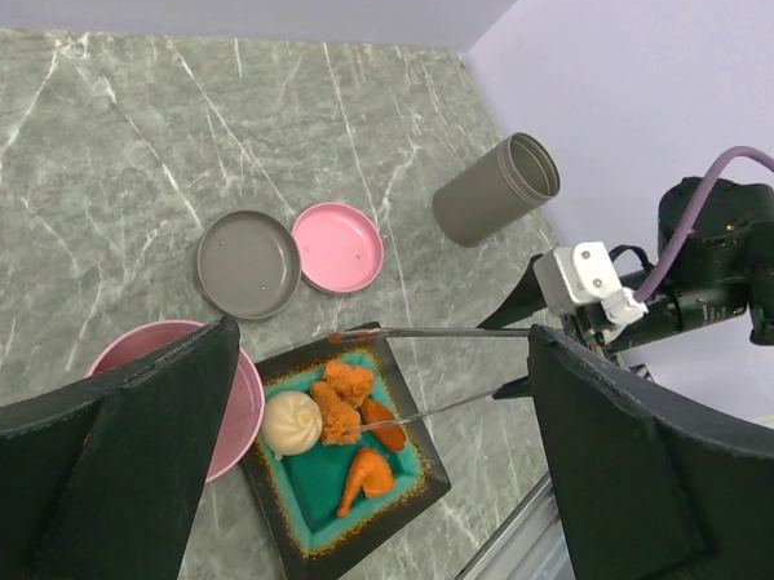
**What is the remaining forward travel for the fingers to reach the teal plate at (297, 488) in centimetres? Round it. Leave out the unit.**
6

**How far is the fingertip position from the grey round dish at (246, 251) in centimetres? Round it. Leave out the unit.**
41

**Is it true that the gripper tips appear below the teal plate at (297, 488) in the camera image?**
no

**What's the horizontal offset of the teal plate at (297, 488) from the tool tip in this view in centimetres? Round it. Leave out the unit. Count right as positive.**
-9

